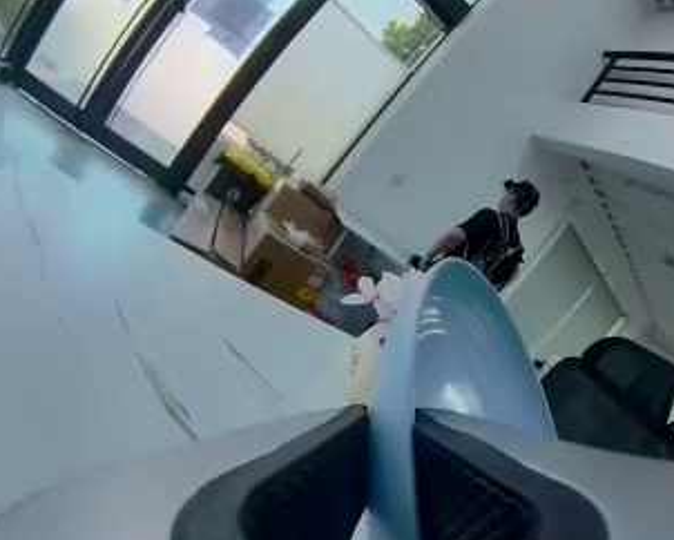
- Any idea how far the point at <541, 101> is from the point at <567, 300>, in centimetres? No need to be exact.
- Straight line: 272cm.
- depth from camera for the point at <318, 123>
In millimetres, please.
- Approximately 2514mm.
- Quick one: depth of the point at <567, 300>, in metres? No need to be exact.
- Roughly 3.88m from the viewpoint.
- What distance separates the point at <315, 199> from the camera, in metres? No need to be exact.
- Roughly 2.21m.
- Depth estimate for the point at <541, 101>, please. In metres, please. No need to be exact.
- Estimated at 2.46m.
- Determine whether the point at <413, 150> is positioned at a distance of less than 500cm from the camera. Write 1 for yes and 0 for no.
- 1
